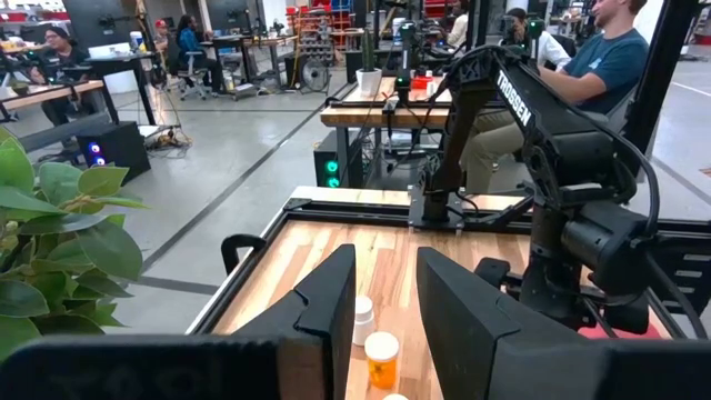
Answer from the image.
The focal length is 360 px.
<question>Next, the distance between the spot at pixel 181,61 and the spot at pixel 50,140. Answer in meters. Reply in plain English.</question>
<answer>3.02 m</answer>
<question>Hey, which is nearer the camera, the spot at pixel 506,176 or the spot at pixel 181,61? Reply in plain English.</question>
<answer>The nearer one is the spot at pixel 506,176.</answer>
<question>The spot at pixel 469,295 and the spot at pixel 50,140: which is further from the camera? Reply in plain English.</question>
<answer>The spot at pixel 50,140 is further.</answer>
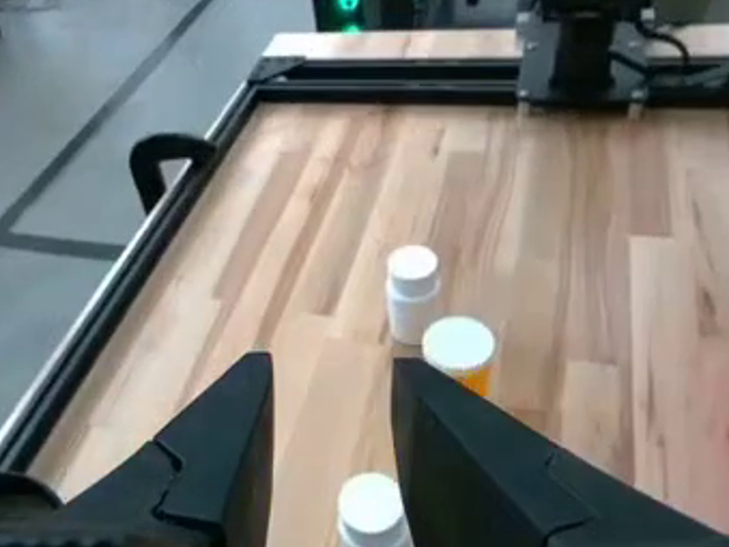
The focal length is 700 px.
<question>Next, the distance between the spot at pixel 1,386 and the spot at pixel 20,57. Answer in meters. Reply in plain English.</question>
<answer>2.20 m</answer>
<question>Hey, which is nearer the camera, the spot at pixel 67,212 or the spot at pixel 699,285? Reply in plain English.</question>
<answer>The nearer one is the spot at pixel 699,285.</answer>
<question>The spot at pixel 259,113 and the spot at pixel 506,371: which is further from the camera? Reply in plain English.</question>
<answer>The spot at pixel 259,113 is further.</answer>
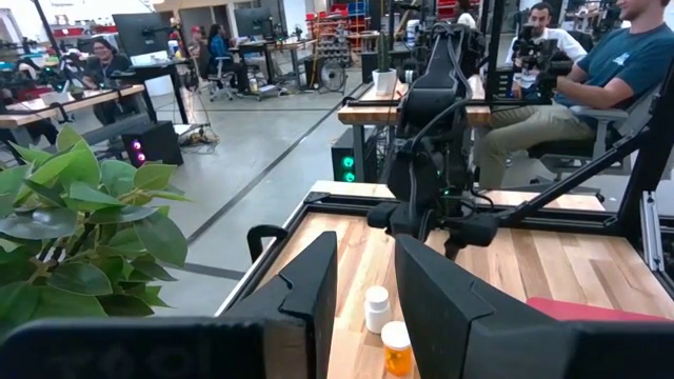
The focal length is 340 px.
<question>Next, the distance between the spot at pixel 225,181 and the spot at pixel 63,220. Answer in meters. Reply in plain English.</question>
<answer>3.29 m</answer>
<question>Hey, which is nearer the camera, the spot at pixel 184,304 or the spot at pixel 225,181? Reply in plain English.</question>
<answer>The nearer one is the spot at pixel 184,304.</answer>
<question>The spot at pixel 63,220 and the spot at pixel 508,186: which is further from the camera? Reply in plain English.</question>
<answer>The spot at pixel 508,186 is further.</answer>
